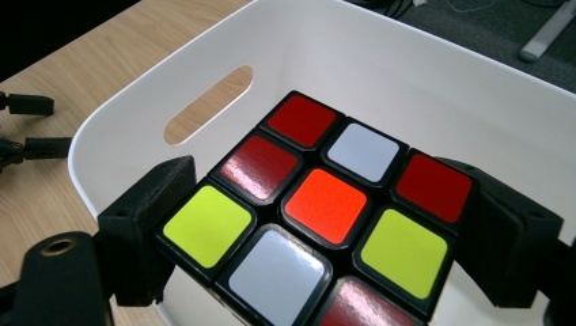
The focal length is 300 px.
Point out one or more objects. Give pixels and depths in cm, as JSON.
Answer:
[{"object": "cube", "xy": [326, 204], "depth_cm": 7.1}]

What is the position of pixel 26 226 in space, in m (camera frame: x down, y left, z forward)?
(0.063, 0.261, 0.293)

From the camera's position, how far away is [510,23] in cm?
129.4

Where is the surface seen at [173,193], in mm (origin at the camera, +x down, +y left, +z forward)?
(8, 31, 80)

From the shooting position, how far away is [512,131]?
0.16 metres

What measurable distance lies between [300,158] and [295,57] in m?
0.18

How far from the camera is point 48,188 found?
0.31 meters

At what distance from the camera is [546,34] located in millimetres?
1195

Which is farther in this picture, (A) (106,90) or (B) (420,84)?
(A) (106,90)

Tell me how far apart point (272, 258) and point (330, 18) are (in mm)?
181

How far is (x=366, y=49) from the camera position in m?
0.20

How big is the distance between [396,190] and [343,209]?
0.01m

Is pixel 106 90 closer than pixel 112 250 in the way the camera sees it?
No

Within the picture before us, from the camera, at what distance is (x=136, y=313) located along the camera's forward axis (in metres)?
0.24

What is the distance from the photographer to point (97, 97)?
1.241ft

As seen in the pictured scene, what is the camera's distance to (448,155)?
0.679 feet

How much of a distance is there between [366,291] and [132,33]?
19.86 inches

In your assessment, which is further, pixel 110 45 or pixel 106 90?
pixel 110 45
